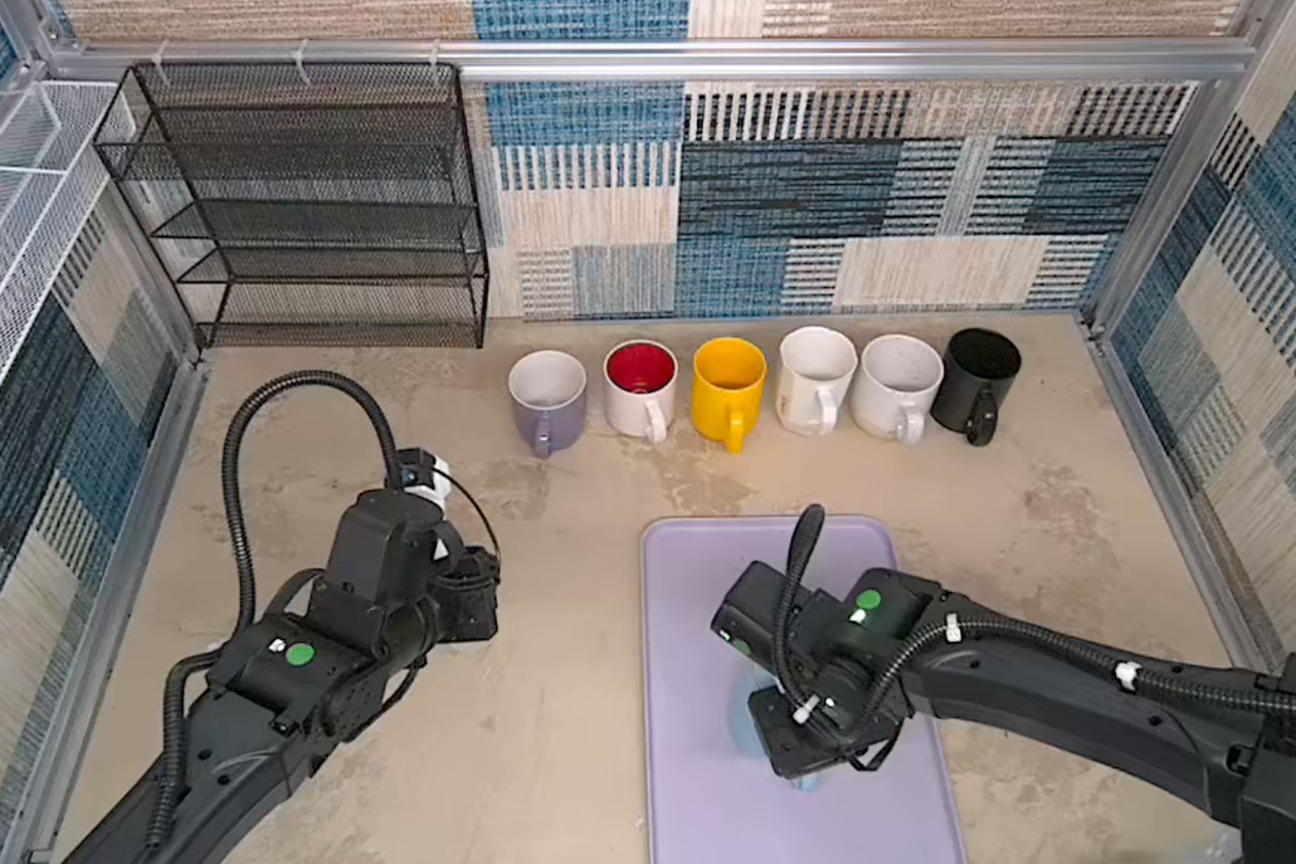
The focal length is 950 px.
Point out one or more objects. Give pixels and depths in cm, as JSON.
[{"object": "purple mug", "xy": [547, 385], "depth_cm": 109.7}, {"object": "white mug dark rim", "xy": [641, 374], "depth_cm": 110.9}, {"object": "black mug", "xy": [980, 362], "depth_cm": 107.0}, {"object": "white tall mug", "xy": [818, 360], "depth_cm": 107.8}, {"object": "yellow mug", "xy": [730, 370], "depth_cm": 109.2}, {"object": "white speckled mug", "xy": [900, 374], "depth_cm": 111.1}]
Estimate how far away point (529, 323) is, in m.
1.27
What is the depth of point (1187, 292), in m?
1.11
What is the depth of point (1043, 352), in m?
1.20
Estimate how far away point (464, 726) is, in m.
0.91
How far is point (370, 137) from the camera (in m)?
1.05
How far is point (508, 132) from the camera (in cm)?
106.2
